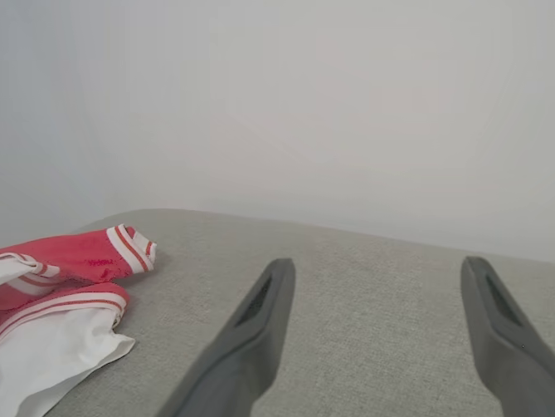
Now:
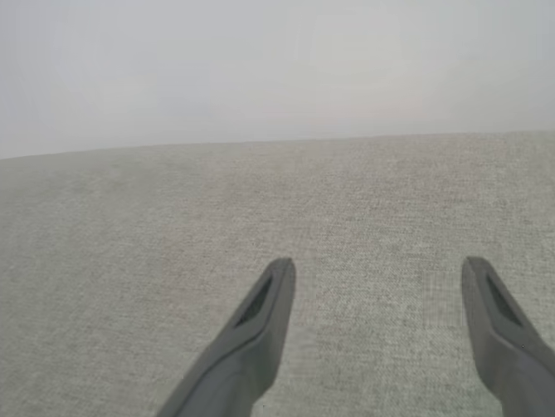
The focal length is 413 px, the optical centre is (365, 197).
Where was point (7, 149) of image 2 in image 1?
[163, 193]
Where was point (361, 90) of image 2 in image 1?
[500, 204]
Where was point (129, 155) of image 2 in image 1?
[304, 241]
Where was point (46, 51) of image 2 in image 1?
[224, 125]
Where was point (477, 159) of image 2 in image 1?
out of view
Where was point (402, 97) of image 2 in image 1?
[539, 217]
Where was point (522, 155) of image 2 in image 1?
out of view
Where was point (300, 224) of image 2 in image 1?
hidden
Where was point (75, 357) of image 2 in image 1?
out of view
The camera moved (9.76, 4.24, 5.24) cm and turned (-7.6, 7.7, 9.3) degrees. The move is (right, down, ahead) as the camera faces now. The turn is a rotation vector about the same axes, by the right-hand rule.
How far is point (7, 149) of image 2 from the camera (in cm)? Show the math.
Match in image 1: (163, 193)
Lens distortion: too large to triangulate
Depth by eye ≈ 64.3 cm
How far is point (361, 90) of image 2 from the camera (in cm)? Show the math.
Match in image 1: (500, 204)
Lens distortion: small
With the camera's turn undone = (500, 204) rotated by (7.6, -7.7, -9.3) degrees = (437, 133)
Disparity in x = 437 - 361 = 76 px
Pixels from centre = 437 - 365 = 72 px
Depth = (focal length · move right - pixels from centre · move ahead) / disparity = (413 · 9.76 - 72 · 5.24) / 76 = (4030.88 - 377.28) / 76 = 3653.6 / 76 = 48.1 cm
